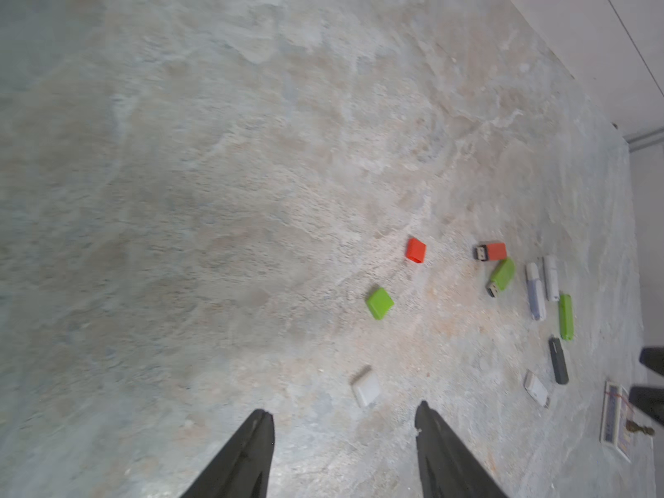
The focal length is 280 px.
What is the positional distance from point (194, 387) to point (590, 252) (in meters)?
0.566

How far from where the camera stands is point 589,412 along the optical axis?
0.358 m

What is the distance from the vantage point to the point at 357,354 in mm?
198

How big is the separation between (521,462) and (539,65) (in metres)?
0.499

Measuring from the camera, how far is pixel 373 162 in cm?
23.0

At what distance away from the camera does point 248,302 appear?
0.168 m

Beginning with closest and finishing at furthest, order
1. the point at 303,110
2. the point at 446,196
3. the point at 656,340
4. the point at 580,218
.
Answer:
1. the point at 303,110
2. the point at 446,196
3. the point at 580,218
4. the point at 656,340

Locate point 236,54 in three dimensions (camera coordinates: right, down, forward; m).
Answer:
(-0.061, -0.116, 0.187)

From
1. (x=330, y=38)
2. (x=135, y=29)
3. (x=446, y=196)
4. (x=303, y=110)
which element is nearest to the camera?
(x=135, y=29)

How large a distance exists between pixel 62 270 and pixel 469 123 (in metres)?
0.352

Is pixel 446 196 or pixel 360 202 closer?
pixel 360 202

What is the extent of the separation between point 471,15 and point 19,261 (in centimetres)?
44.8

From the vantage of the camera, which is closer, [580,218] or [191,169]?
[191,169]

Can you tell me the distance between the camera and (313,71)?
214 mm

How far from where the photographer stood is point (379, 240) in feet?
0.731

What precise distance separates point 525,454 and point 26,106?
45.9 cm

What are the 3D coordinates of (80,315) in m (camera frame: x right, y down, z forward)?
(-0.115, 0.029, 0.133)

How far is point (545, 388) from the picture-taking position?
0.314 meters

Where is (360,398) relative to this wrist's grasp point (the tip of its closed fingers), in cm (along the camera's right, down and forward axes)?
(1.5, 4.3, 9.6)

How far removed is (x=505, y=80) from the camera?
35.5 centimetres

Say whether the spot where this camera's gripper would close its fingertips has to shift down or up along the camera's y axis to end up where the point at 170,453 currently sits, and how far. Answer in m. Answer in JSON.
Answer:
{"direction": "down", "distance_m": 0.042}

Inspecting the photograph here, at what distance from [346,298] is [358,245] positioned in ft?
0.127

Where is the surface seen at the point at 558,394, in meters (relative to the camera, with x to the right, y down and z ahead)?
(0.285, 0.171, 0.326)

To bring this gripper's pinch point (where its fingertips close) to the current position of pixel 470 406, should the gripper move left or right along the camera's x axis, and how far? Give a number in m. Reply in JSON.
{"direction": "right", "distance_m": 0.125}

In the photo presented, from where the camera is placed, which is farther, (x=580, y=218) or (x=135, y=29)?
(x=580, y=218)

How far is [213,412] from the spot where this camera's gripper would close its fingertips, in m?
0.095

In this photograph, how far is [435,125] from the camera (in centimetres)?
27.4
